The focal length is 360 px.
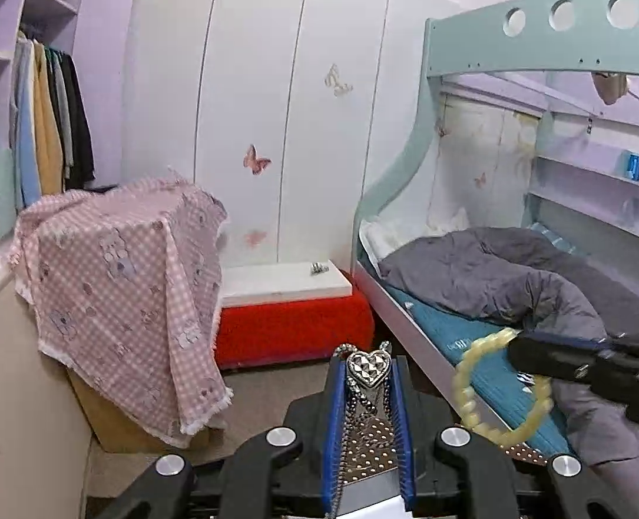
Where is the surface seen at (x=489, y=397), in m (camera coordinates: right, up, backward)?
(0.456, -0.376, -0.860)

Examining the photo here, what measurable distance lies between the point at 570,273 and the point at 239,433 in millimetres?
1453

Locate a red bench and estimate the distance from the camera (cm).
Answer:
(295, 319), 147.9 cm

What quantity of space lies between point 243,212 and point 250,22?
0.86 metres

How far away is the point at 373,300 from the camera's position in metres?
1.62

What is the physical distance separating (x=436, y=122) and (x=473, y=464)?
1861mm

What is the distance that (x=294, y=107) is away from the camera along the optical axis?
4.945 ft

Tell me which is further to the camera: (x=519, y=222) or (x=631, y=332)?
(x=519, y=222)

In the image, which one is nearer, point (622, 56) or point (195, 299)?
point (622, 56)

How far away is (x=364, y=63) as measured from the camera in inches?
59.07

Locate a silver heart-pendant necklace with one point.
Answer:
(367, 369)

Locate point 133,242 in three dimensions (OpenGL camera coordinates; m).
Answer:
(-0.468, 0.048, -0.829)

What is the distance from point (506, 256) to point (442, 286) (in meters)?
0.41

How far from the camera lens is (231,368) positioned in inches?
58.96

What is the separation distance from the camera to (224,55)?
1.34 meters

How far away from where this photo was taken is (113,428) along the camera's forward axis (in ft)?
3.27

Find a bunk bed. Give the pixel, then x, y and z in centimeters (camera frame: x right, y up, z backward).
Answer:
[616,40], at (75.4, 61.3, -58.7)

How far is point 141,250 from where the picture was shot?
0.84m

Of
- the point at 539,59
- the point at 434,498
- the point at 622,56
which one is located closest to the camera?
the point at 434,498

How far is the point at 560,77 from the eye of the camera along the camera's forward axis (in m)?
1.65
